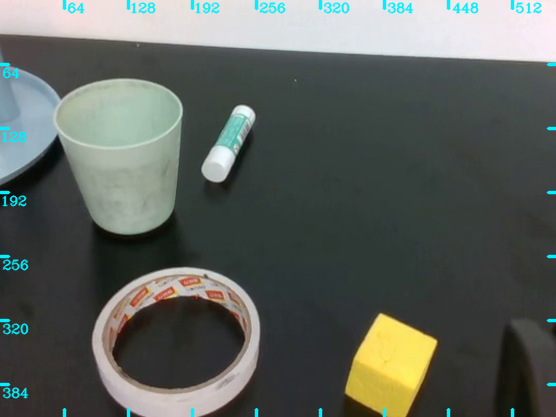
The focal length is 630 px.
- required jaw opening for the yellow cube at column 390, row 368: 0.037 m
